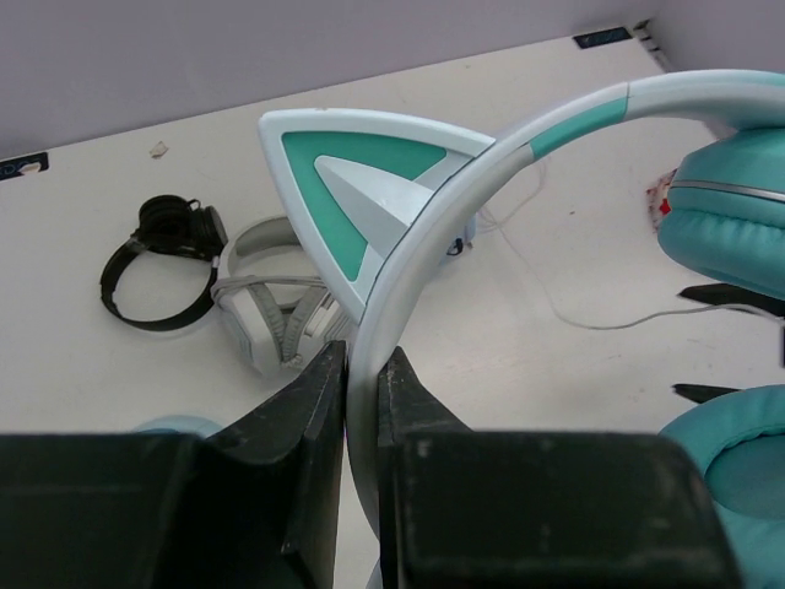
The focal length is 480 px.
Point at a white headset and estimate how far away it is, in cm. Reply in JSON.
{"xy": [279, 336], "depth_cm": 51.3}
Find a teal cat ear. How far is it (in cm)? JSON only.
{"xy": [356, 172], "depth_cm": 10.7}
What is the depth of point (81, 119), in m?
0.675
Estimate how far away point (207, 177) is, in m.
0.687
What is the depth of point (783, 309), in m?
0.405
